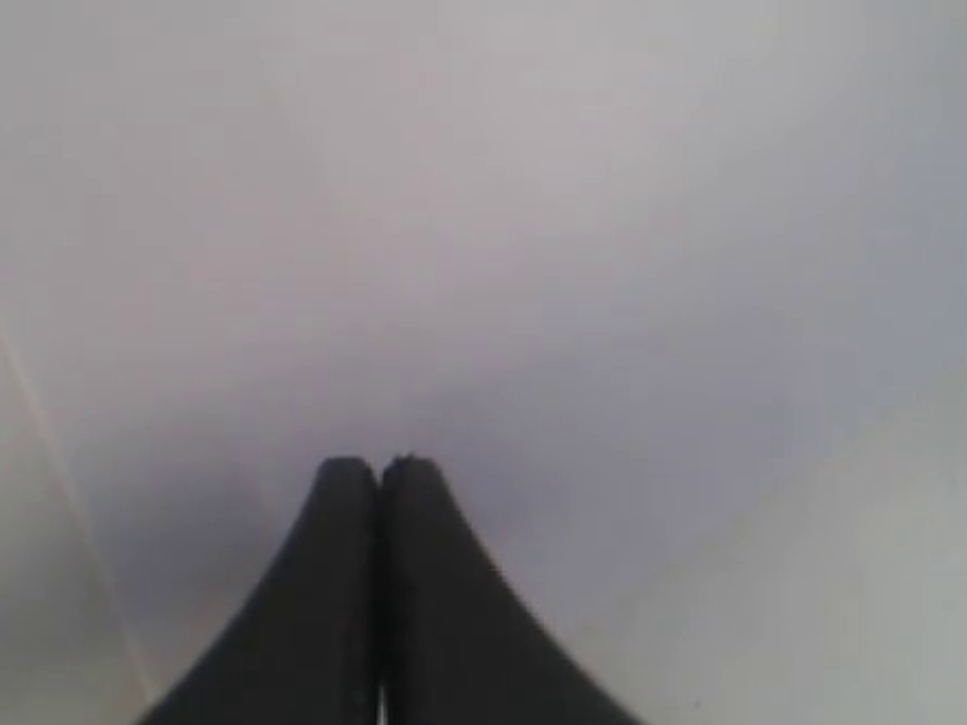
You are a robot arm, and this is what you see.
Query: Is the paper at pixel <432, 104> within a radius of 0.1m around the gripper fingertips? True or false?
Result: True.
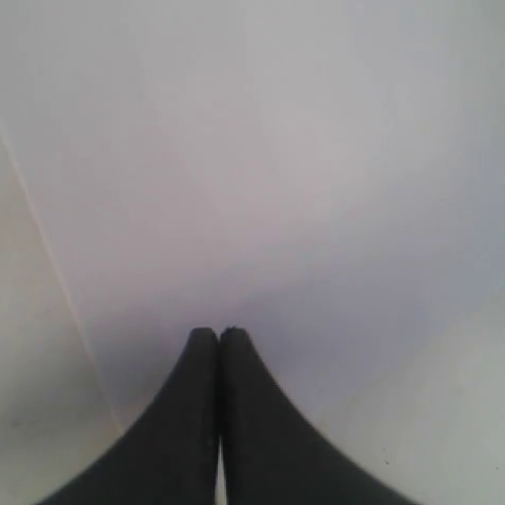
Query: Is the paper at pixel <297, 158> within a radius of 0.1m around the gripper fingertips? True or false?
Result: True.
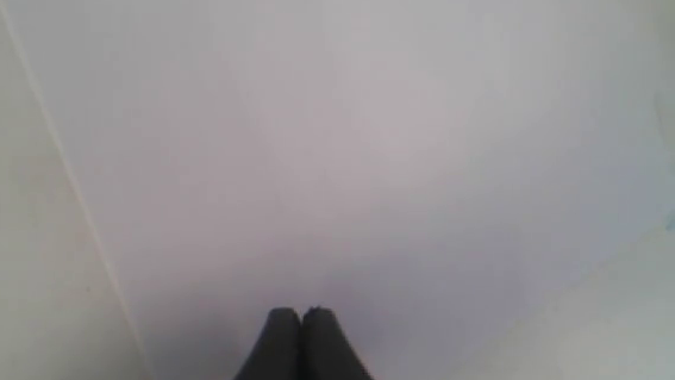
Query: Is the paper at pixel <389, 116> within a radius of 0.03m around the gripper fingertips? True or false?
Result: False.
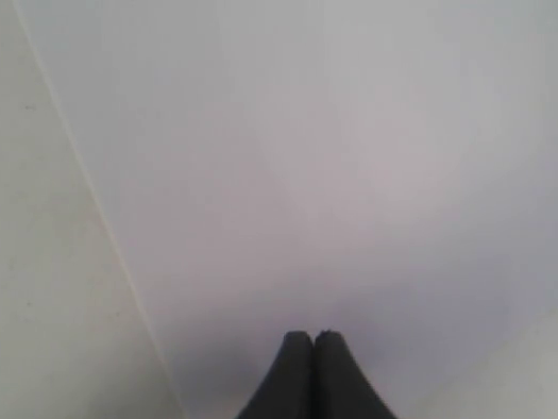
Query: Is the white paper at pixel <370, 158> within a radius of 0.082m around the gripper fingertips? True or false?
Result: True.
